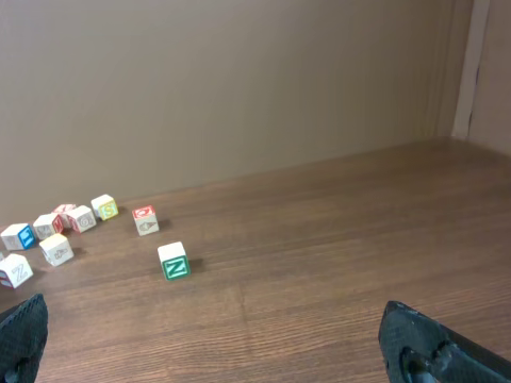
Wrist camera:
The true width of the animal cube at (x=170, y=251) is 3.0 centimetres.
